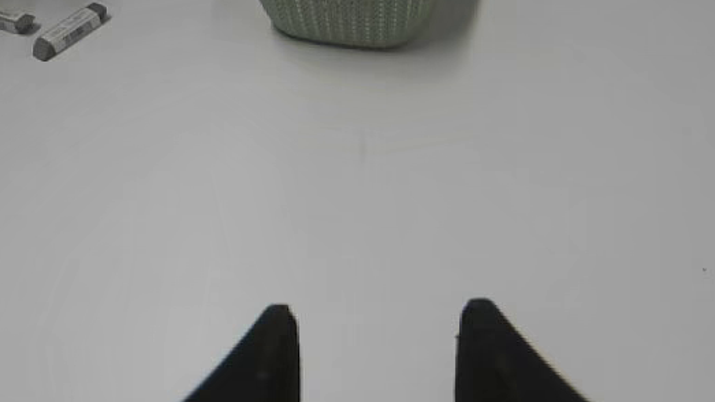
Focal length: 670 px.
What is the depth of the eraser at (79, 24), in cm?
50.6
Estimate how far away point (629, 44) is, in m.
0.514
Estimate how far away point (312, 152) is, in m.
0.449
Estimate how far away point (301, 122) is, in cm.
46.6
